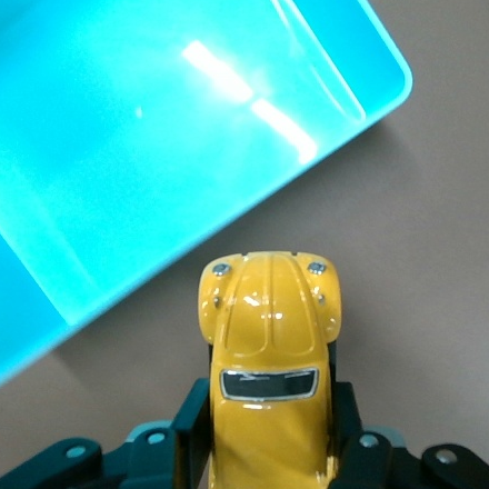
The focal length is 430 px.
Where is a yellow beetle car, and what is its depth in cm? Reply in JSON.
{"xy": [268, 305], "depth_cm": 13.6}
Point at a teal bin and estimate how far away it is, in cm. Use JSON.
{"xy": [120, 119], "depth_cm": 34.3}
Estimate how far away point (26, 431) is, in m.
0.368
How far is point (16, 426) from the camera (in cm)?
36.8
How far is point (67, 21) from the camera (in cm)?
33.7
